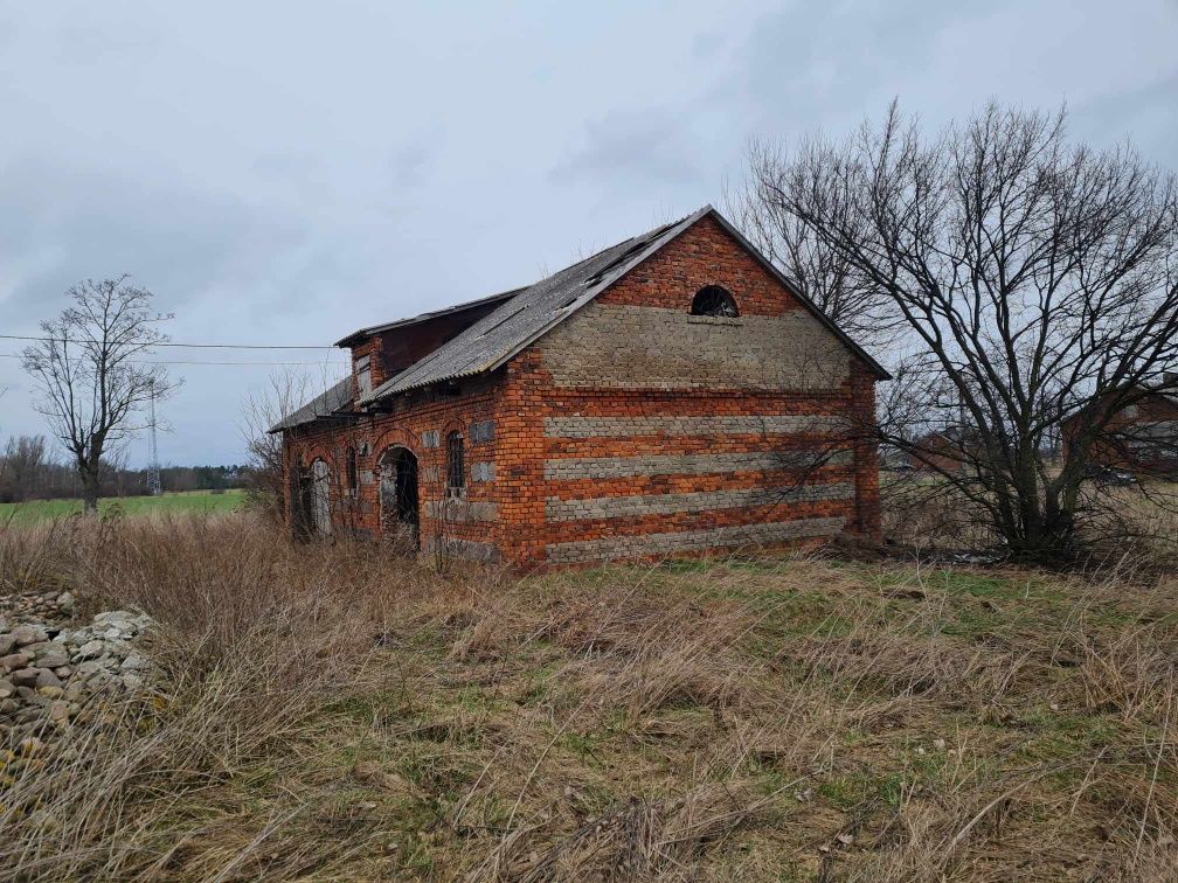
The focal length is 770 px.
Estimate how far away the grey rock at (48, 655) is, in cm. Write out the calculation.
Edge pixels: (32, 660), (68, 659)
True size ≈ 25.7 cm
Size in the image = √((68 − 32)² + (660 − 659)²) = 36 px
Distance from the camera = focal length × true size / size in the image = 770 × 25.7 / 36 = 549.7 cm
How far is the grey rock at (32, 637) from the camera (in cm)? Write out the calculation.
Edge pixels: (14, 638), (46, 630)
True size ≈ 23.9 cm
Size in the image = √((46 − 14)² + (638 − 630)²) = 33 px
Distance from the camera = focal length × true size / size in the image = 770 × 23.9 / 33 = 557.7 cm
